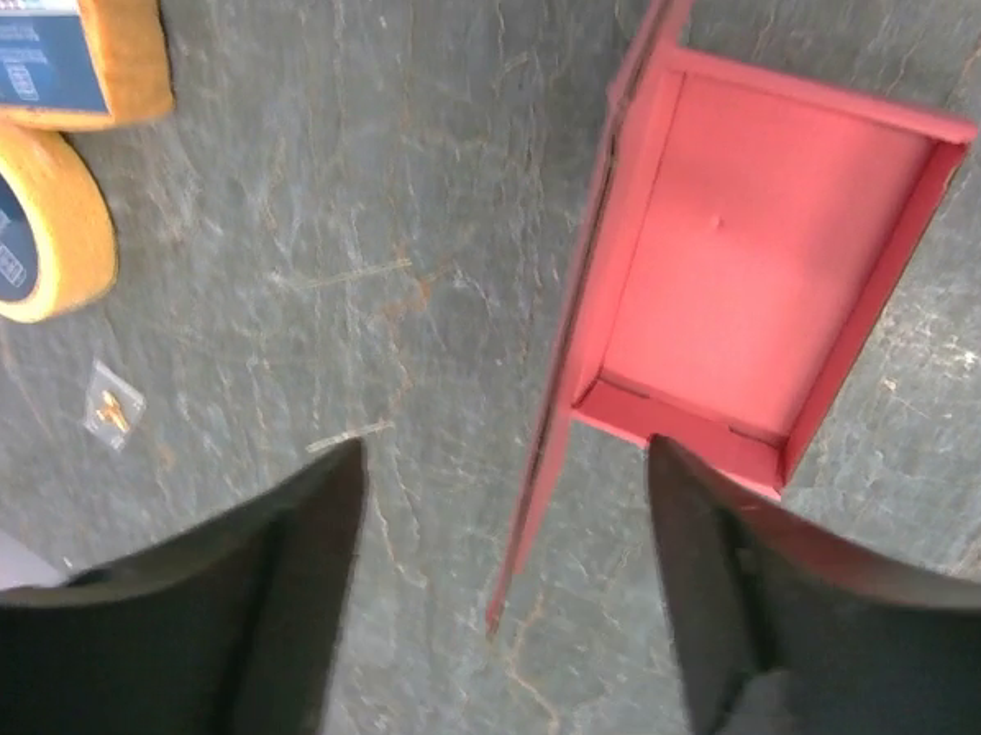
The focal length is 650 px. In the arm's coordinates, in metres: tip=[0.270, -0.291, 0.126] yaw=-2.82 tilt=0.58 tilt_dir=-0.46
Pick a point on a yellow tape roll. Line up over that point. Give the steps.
Yellow tape roll: pixel (40, 196)
Going straight down, the gripper lands at: (635, 293)
Error right in the image ≈ -0.284 m
Error up in the image ≈ 0.021 m
Image right, in the arm's axes = (cos(yaw), sin(yaw)) = (cos(-2.82), sin(-2.82)) = (-0.949, -0.316)
Image up, in the arm's axes = (-sin(yaw), cos(yaw)) = (0.316, -0.949)
Move = error right × image right + error up × image up = -0.284 × (-0.949, -0.316) + 0.021 × (0.316, -0.949) = (0.276, 0.070) m
New position = tip + move = (0.270, -0.291) + (0.276, 0.070) = (0.546, -0.221) m
Distance to move = √(0.276² + 0.070²) = 0.285 m
Lined up before moving (within 0.02 m)? 0.285 ≥ 0.02, so no
